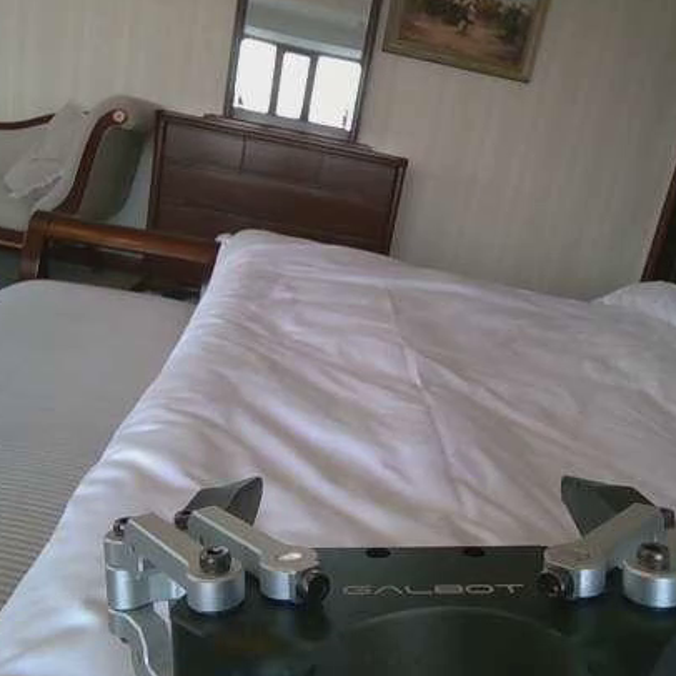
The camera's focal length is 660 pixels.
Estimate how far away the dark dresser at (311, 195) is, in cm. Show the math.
True size ≈ 112.3 cm
Endpoints: (154, 167), (396, 211)
Apparent size = √((396 − 154)² + (211 − 167)²) = 246 px
Depth = focal length × true size / apparent size = 660 × 112.3 / 246 = 301.3 cm
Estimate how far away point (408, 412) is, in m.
0.704
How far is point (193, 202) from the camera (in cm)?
300.6
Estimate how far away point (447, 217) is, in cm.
362.7
